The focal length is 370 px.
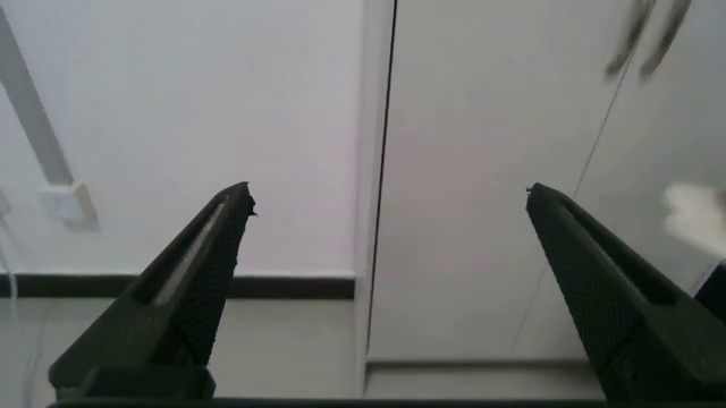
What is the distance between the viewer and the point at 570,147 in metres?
0.400

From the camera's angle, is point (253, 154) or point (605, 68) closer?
point (605, 68)

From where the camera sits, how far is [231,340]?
0.733 m

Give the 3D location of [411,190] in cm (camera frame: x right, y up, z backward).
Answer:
(5.6, 2.0, -41.7)

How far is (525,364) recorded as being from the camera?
721 mm

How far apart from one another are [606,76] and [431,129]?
0.180 metres

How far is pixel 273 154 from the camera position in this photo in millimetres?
654

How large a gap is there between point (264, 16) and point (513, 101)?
15.51 inches

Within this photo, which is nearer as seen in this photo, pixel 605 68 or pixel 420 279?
pixel 605 68

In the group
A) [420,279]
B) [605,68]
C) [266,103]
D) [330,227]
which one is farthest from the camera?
[330,227]

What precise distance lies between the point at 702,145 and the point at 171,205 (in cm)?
79.5

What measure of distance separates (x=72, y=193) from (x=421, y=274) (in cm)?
62.1

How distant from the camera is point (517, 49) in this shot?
1.131 feet

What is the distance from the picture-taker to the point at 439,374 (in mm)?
690

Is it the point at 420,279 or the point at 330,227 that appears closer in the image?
the point at 420,279

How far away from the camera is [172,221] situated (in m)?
0.707

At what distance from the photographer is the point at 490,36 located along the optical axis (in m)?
0.337

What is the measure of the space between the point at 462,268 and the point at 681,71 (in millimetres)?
311

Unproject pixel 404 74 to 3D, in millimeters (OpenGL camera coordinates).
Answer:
(41, 128, -349)

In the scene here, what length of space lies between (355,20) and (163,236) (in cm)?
53.4

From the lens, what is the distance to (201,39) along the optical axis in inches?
22.08

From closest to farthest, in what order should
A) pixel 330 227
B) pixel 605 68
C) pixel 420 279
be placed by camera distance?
pixel 605 68 < pixel 420 279 < pixel 330 227

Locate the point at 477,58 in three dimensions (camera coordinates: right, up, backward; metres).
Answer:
(0.109, 0.142, -0.346)
